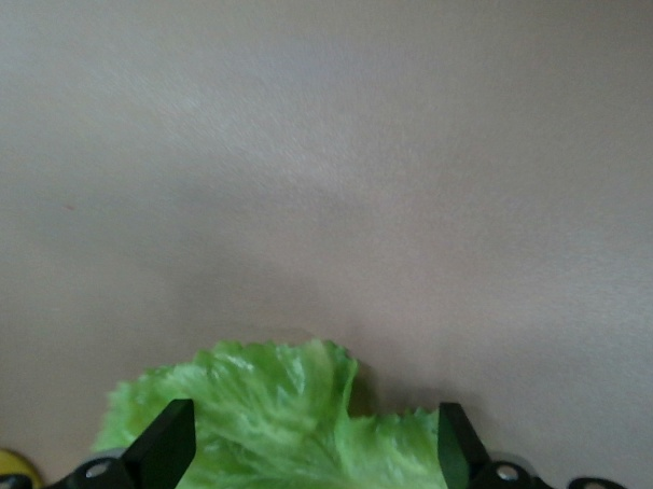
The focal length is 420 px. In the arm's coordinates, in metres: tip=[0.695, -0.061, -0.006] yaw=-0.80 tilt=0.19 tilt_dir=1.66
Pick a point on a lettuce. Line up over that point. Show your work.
Lettuce: pixel (283, 449)
Spot straight below the gripper: (320, 412)
Offset right in the image ≈ -0.010 m
Offset up in the image ≈ -0.008 m
Image right, in the arm's axes = (cos(yaw), sin(yaw)) = (cos(-0.80), sin(-0.80)) = (0.697, -0.717)
Image up, in the arm's axes = (-sin(yaw), cos(yaw)) = (0.717, 0.697)
Move = offset right * image right + offset up * image up = -0.010 * (0.697, -0.717) + (-0.008) * (0.717, 0.697) = (-0.013, 0.002) m
Target = tip + move = (0.695, -0.061) + (-0.013, 0.002) = (0.682, -0.059) m
Distance to move = sqrt((-0.013)^2 + 0.002^2) = 0.013 m
Lined up before moving (within 0.02 m)? 0.013 < 0.02, so yes
